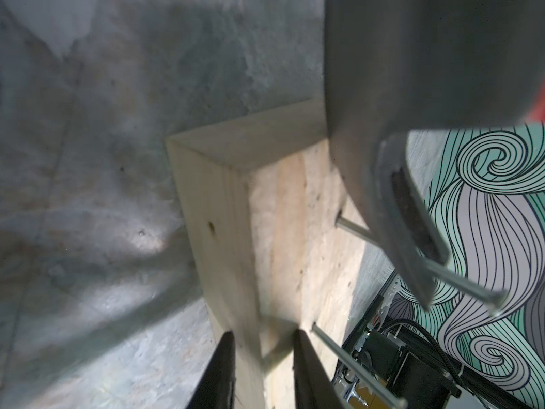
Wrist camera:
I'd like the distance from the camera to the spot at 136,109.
Roughly 6.0 cm from the viewpoint.
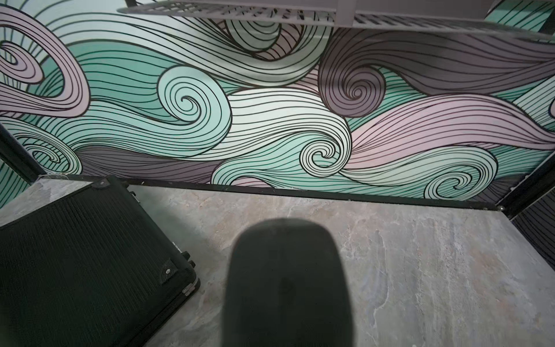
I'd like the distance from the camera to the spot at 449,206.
Roughly 49.7 cm from the viewpoint.
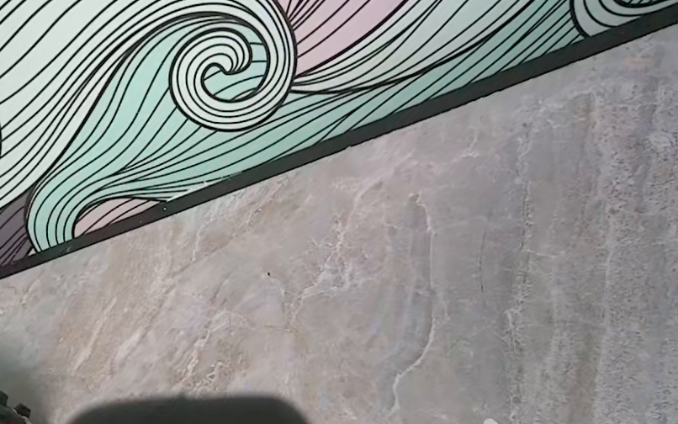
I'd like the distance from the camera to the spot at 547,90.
Roughly 52.3 cm from the viewpoint.
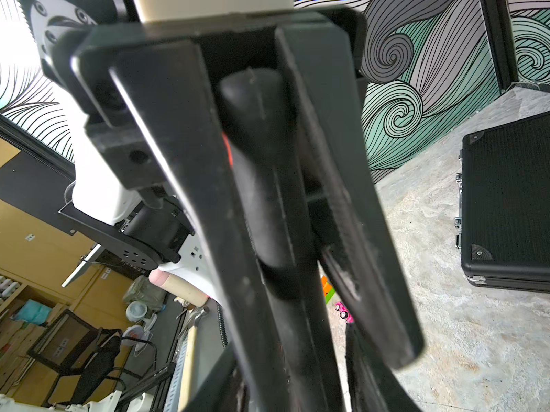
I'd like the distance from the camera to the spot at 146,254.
Roughly 34.1 cm from the viewpoint.
